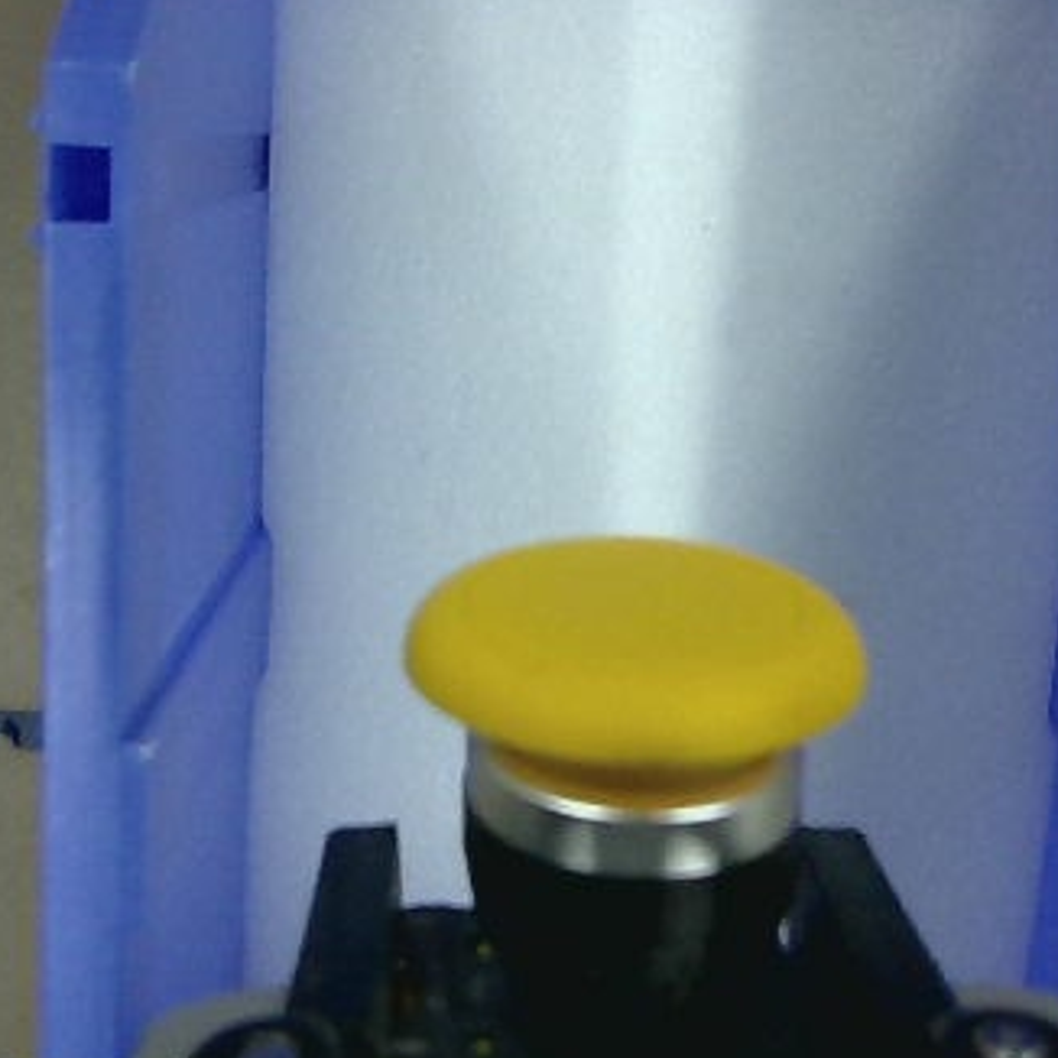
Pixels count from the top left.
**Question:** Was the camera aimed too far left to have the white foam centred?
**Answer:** yes

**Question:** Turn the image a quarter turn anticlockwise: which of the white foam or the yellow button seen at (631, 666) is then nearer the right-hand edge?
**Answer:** the yellow button

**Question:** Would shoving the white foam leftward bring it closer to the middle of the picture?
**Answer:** yes

